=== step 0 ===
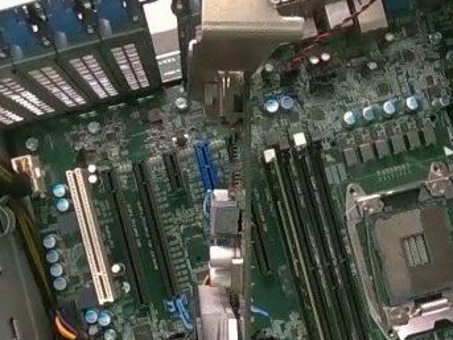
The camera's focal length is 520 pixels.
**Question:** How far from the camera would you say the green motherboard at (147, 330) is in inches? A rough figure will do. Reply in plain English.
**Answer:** The green motherboard at (147, 330) appears at a camera distance of 13 inches.

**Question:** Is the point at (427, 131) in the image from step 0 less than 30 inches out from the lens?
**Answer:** Yes.

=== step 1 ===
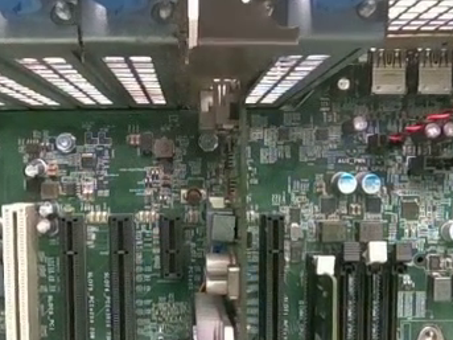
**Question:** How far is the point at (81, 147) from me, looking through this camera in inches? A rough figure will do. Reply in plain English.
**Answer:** In this image, the depth of the point at (81, 147) is roughly 8 inches.

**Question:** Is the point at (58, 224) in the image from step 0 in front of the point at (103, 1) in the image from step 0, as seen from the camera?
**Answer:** No.

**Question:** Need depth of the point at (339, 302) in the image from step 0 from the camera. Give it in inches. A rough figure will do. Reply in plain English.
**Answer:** The estimated depth of the point at (339, 302) in the image from step 0 from the camera is 13 inches.

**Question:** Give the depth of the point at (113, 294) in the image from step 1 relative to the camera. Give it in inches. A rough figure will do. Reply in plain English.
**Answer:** Judging by eye, the point at (113, 294) in the image from step 1 is 8 inches from the camera.

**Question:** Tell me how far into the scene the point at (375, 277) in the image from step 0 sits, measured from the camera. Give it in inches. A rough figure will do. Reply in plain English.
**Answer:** Looking through the camera, the point at (375, 277) in the image from step 0 is about 13 inches away.

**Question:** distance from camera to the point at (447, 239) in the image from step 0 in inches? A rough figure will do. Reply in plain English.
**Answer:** Measured from the camera, the point at (447, 239) in the image from step 0 is 13 inches away.

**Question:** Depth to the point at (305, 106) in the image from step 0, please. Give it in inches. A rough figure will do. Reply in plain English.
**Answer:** The point at (305, 106) in the image from step 0 appears at a camera distance of 13 inches.

